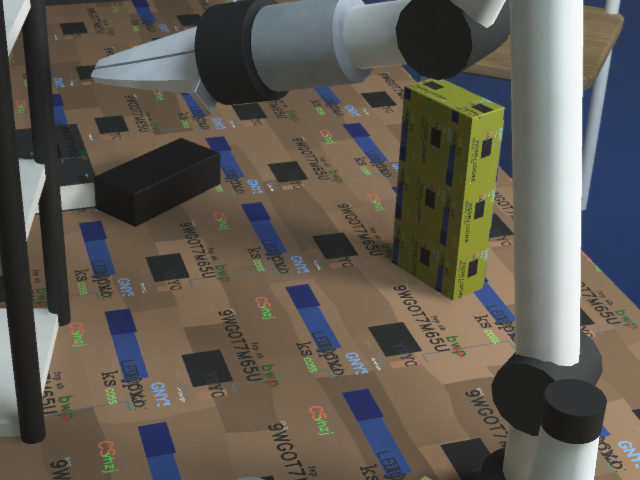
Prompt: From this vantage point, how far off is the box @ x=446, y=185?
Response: 3.4 ft

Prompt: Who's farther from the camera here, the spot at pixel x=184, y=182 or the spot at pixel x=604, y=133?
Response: the spot at pixel x=604, y=133

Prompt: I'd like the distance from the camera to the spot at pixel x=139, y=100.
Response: 4.8 ft

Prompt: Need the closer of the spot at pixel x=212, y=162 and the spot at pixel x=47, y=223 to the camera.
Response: the spot at pixel x=47, y=223

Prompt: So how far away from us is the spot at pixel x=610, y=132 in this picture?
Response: 10.1 ft

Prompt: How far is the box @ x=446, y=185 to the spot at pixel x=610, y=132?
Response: 7.0 ft

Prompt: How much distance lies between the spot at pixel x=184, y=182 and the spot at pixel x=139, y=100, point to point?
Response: 0.9 ft

